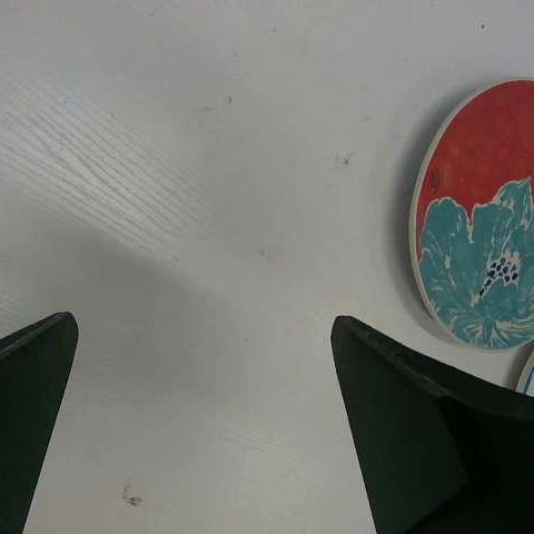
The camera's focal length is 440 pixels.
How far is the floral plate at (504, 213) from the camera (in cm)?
34.2
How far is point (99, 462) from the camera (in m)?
0.273
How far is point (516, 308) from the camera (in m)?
0.371
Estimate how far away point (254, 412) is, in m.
0.307
